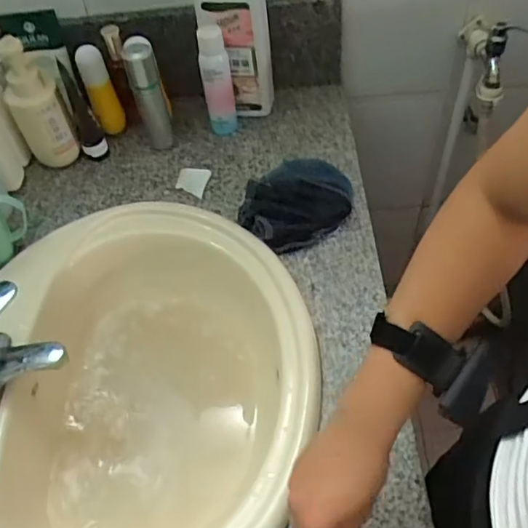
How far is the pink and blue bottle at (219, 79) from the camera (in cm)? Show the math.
Edge pixels: (206, 25), (225, 135)
Real span ~ 17.0 cm
Span in the image = sqrt((225 - 206)**2 + (135 - 25)**2) = 112 px
Focal length ~ 560 px
Depth = focal length * real span / span in the image = 560 * 17.0 / 112 = 85.0 cm
